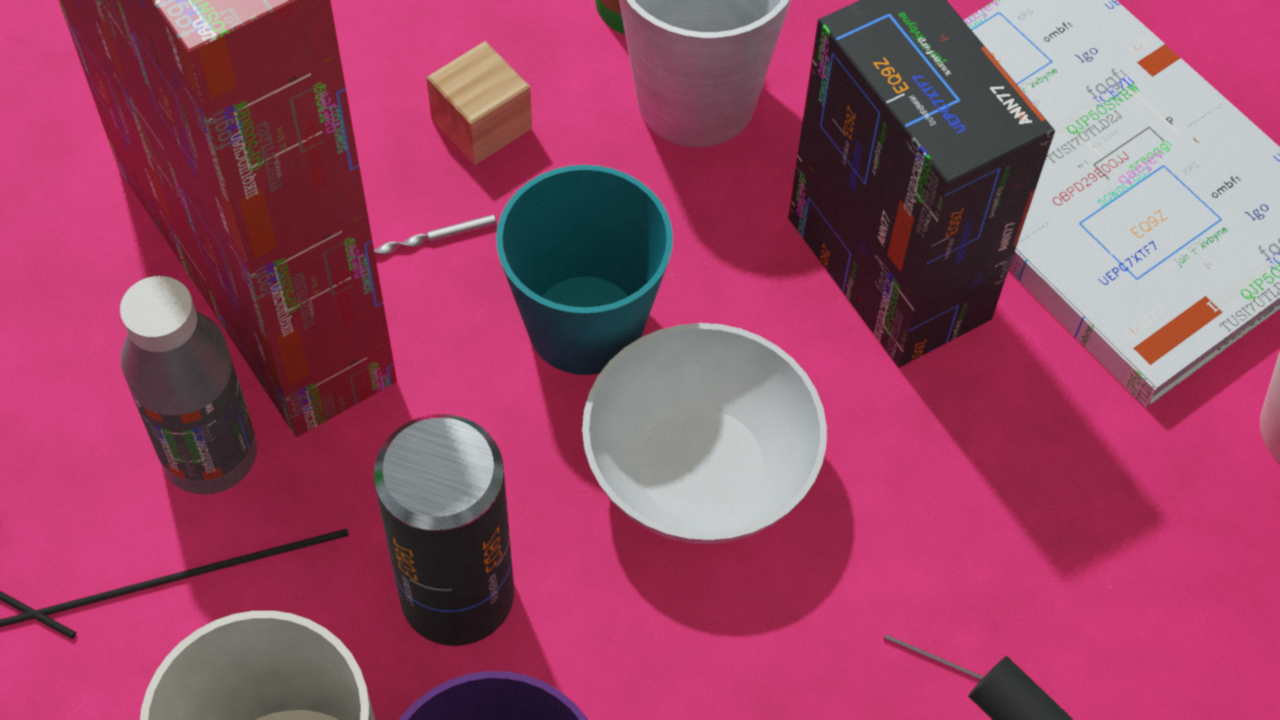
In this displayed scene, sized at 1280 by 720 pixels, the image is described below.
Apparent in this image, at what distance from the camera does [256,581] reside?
0.936 metres

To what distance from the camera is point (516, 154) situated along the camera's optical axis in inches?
41.68

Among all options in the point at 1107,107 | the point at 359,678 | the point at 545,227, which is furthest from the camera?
the point at 1107,107

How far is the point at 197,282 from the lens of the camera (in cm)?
100.1

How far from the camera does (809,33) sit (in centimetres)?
110.3

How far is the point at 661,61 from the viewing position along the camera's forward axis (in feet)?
3.262

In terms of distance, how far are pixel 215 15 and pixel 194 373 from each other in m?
0.202

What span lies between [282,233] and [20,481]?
0.222 meters

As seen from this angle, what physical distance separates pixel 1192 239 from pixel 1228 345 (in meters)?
0.057

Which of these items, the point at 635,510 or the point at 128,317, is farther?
the point at 635,510

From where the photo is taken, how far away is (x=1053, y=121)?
1.052m

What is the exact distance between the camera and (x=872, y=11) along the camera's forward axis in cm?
90.4

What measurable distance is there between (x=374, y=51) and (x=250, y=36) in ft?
1.204

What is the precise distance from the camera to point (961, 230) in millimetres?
905

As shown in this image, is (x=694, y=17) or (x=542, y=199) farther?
(x=694, y=17)

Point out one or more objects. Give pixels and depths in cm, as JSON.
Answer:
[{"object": "cube", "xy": [480, 102], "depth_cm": 102.8}, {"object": "cup", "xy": [584, 262], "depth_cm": 100.9}]

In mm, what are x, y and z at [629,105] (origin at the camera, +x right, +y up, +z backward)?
(-6, 136, -1076)

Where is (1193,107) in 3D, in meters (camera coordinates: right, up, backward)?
(0.292, 0.133, -1.058)
